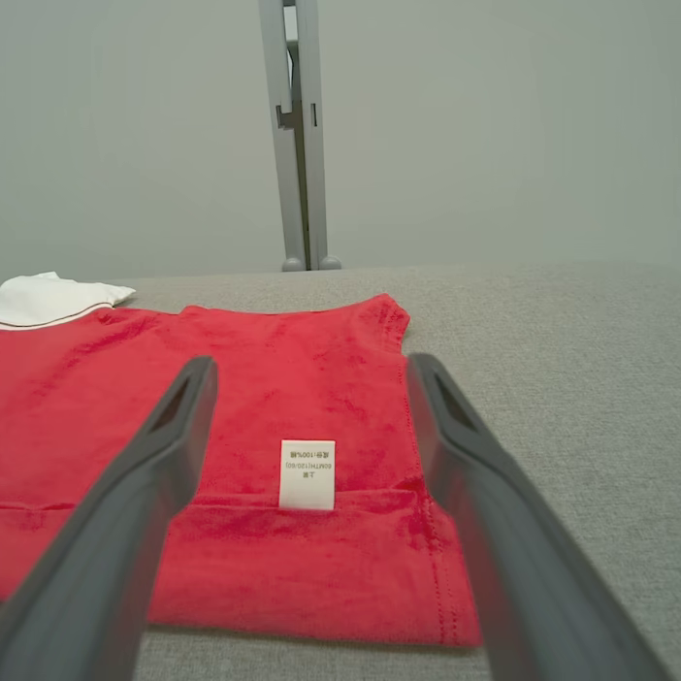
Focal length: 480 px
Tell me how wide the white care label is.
25 mm.
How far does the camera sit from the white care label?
227 mm.
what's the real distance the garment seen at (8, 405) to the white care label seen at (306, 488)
222 mm.
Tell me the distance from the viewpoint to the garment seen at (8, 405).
323 mm.
